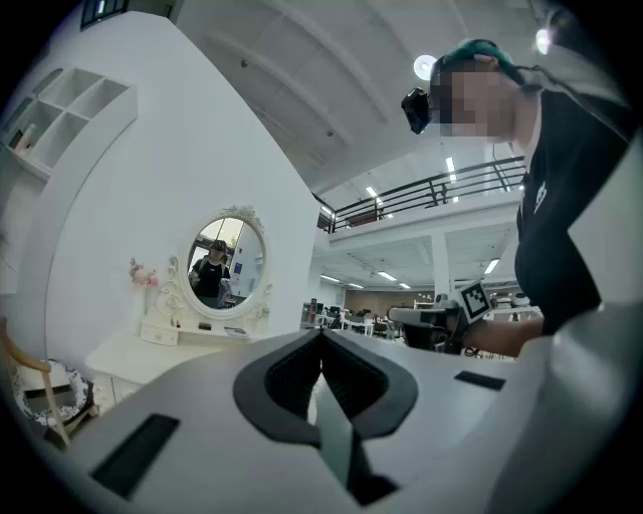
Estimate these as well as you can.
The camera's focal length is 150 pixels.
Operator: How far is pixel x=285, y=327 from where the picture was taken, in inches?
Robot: 41.0 inches
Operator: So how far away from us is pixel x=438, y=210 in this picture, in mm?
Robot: 2183 millimeters
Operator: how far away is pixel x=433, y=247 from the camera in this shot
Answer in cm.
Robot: 211.0 centimeters
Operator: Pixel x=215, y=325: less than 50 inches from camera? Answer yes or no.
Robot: Yes
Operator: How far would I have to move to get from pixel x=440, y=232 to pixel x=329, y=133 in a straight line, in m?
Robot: 4.014 meters
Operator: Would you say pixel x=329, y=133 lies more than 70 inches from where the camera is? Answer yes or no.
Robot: Yes
